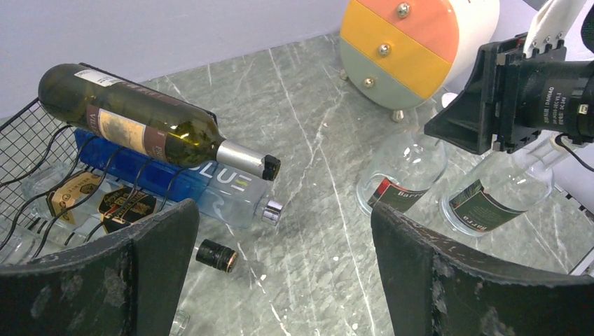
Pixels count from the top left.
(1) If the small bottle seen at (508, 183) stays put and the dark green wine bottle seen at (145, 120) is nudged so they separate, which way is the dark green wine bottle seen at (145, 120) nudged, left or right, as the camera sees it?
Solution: left
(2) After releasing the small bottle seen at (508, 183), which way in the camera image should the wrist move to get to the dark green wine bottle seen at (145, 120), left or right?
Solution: left
